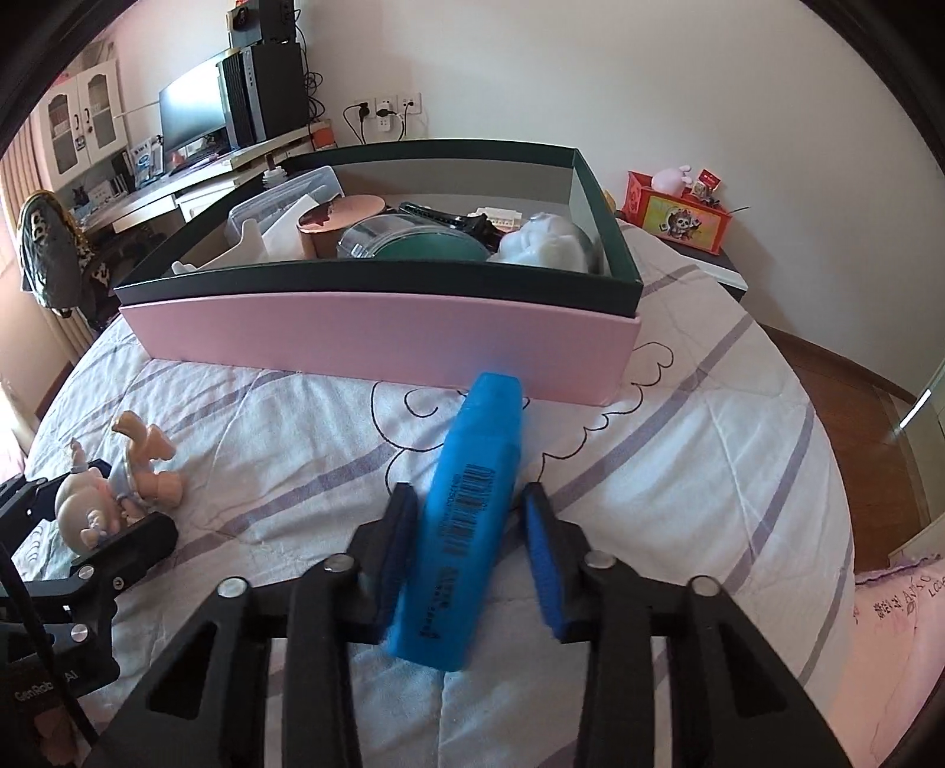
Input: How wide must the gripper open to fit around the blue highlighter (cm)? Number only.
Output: 2.4
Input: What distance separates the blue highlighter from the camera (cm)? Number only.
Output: 10.3
